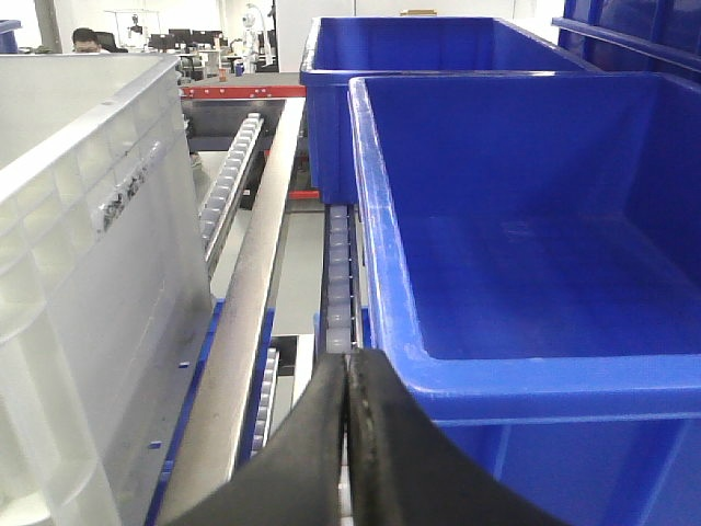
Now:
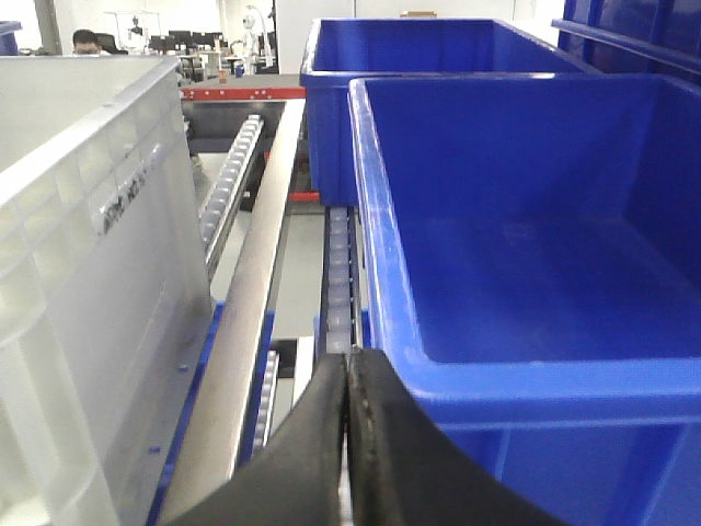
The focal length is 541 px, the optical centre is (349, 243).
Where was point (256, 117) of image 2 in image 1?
[256, 116]
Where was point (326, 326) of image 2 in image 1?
[327, 323]
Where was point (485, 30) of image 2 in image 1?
[485, 28]
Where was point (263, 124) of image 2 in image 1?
[263, 122]
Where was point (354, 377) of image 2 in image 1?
on the gripper
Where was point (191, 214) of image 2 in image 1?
[191, 212]
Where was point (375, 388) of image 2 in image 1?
on the gripper
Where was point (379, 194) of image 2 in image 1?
[379, 192]
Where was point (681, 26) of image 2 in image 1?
[682, 25]
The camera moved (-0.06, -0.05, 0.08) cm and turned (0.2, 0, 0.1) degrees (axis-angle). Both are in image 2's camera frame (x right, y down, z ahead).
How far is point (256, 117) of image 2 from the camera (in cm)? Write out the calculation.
Match in image 1: (256, 116)
Lens distortion: small
Corrected for the turn = (256, 116) rotated by (-0.2, 0, -0.1) degrees = (256, 118)
Parallax in y = 118 - 117 = 1 px, too small to triangulate
Depth ≈ 103.3 cm
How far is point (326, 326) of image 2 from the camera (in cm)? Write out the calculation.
Match in image 1: (327, 323)
Lens distortion: small
Corrected for the turn = (327, 323) rotated by (-0.2, 0, -0.1) degrees = (327, 325)
Parallax in x = 327 - 326 = 1 px, too small to triangulate
Depth ≈ 49.7 cm
